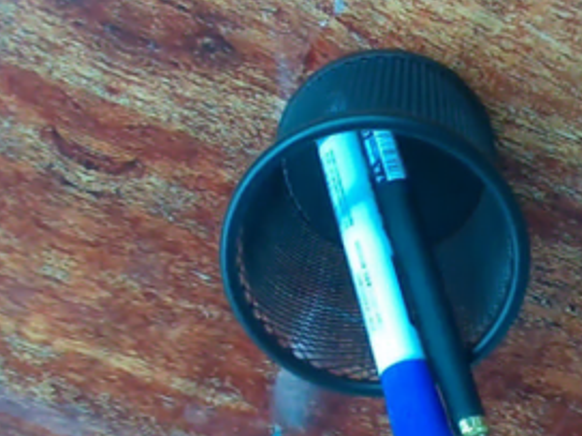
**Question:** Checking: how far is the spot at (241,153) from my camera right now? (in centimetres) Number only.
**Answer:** 37.4

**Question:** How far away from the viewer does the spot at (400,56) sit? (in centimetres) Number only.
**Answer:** 34.3

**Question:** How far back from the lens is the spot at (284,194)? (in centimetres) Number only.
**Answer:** 35.2

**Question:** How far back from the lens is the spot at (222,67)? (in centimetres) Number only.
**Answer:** 36.2

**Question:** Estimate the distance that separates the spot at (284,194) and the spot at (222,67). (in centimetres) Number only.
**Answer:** 5.3

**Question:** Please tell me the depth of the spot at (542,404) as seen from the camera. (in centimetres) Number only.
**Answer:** 39.7

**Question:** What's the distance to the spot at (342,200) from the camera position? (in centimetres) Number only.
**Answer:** 31.5

